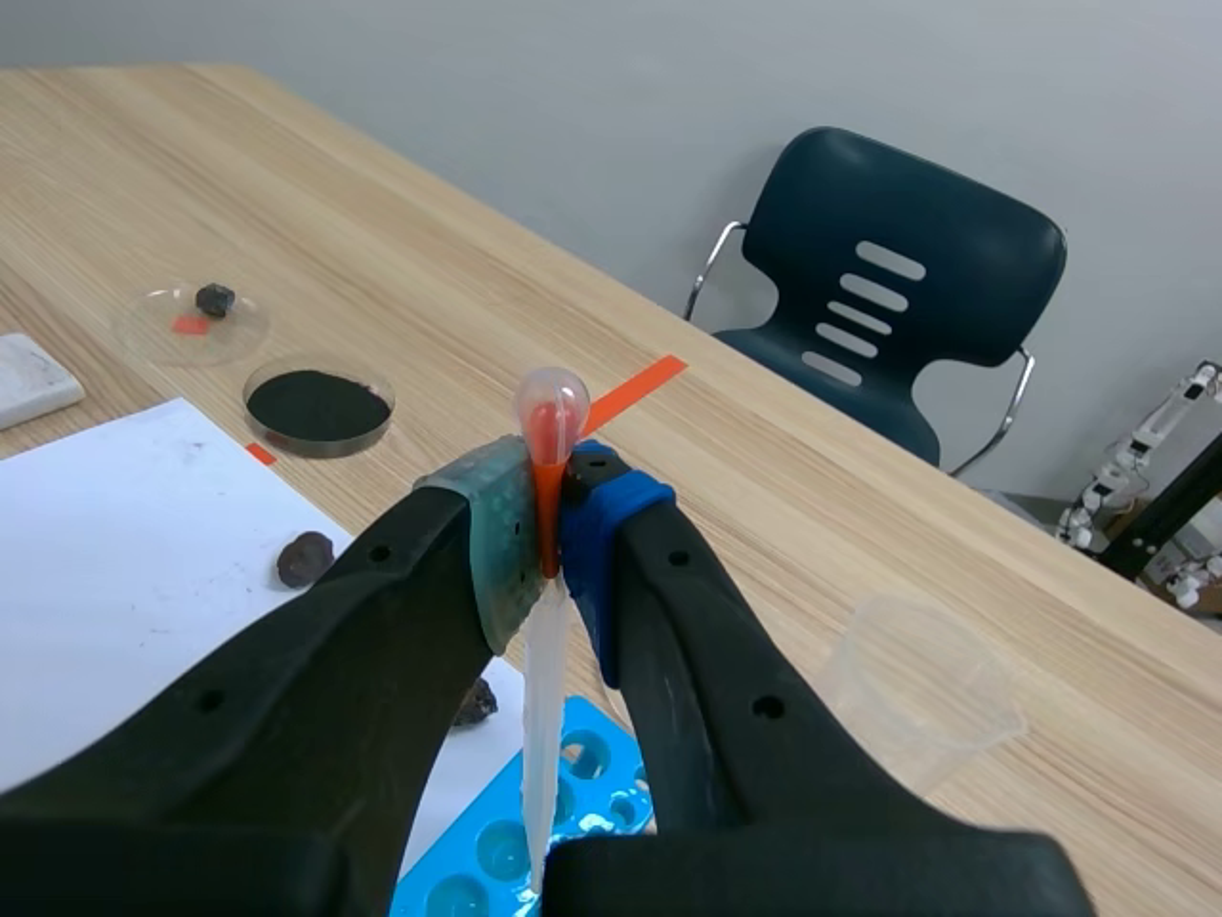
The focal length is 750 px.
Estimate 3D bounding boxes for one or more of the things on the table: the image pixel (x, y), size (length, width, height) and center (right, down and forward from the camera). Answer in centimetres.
1. clear plastic cup: [913, 684]; [8.0, 7.4, 9.5]; [12.4, 12.4, 34.8] cm

